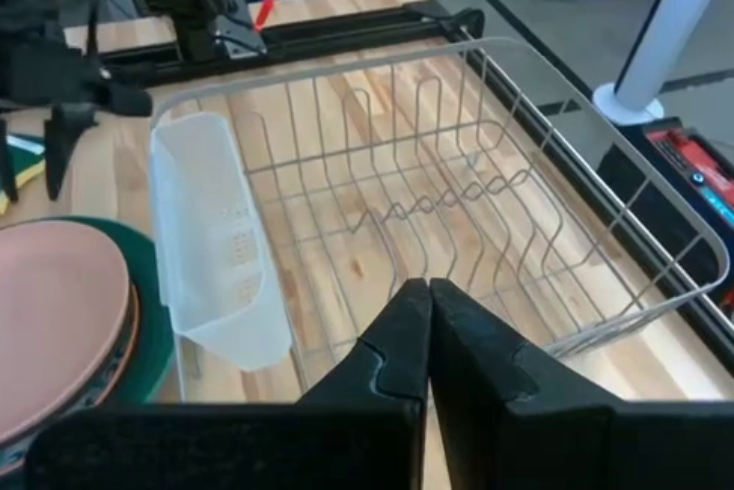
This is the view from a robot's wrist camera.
how far is the pink plate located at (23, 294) away from the gripper tips -> 443 millimeters.
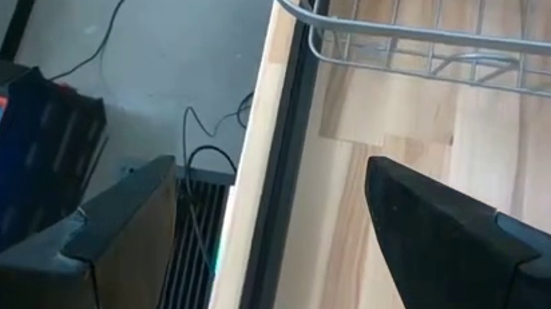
how far is the rack located at (531, 22) away from the gripper tips -> 273 millimeters.
